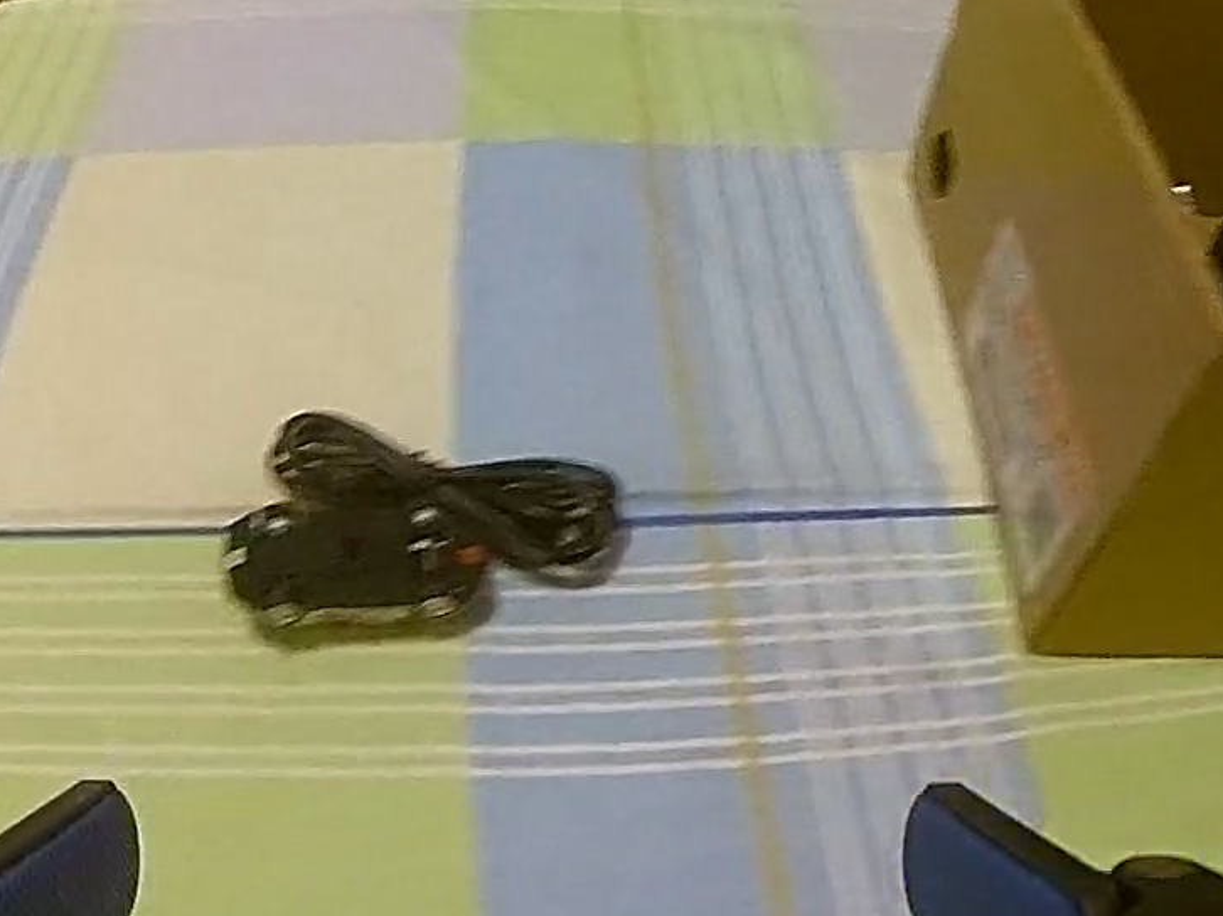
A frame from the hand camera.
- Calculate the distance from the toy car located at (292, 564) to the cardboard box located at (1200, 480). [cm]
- 22.5 cm.
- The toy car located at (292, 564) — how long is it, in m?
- 0.068 m.
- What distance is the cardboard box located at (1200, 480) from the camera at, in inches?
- 10.5 in.
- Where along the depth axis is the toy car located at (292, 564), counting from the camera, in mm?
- 318 mm.
